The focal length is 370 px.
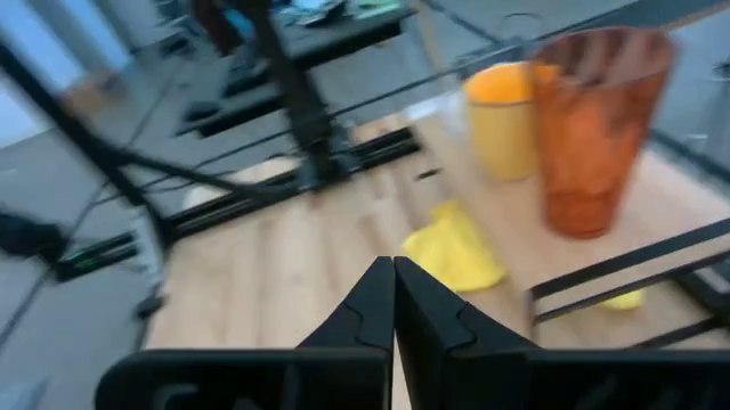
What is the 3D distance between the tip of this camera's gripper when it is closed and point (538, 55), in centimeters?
24.6

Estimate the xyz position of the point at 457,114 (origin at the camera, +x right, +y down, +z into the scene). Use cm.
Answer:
(14.2, -13.7, 54.8)

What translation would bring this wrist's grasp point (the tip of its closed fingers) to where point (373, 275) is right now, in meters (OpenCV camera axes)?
(-0.008, -0.002, -0.018)

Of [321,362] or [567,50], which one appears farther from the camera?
[567,50]

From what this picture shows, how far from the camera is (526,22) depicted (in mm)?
2905

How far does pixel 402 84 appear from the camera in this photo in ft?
8.598

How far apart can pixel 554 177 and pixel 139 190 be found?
703mm

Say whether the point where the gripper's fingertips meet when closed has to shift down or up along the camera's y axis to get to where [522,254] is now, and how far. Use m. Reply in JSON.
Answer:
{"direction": "down", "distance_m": 0.025}

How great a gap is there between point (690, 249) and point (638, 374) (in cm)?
32.2

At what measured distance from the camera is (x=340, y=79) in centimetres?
298.4

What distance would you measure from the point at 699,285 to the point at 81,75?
5698 millimetres

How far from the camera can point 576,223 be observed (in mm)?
321

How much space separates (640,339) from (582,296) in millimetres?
202

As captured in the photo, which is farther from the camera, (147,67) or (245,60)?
(147,67)

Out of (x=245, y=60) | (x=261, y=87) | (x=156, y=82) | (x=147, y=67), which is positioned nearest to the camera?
(x=261, y=87)

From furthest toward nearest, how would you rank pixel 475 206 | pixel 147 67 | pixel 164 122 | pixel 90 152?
1. pixel 147 67
2. pixel 164 122
3. pixel 90 152
4. pixel 475 206

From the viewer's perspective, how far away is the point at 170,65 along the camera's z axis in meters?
4.845

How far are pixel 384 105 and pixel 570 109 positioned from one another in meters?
2.297

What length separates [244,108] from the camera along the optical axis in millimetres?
1056

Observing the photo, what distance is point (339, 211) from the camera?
2.279 feet

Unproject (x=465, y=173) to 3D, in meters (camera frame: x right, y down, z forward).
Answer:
(0.125, -0.040, 0.448)

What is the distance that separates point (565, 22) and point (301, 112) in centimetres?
289.0

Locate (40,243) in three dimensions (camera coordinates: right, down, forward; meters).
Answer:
(-0.642, 0.072, 0.735)

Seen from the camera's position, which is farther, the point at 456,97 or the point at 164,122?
the point at 164,122

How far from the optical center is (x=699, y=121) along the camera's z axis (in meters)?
1.799

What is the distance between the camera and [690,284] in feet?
1.356

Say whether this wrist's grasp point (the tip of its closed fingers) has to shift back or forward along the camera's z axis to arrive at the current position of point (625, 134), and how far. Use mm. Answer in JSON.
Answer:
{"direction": "forward", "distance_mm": 142}
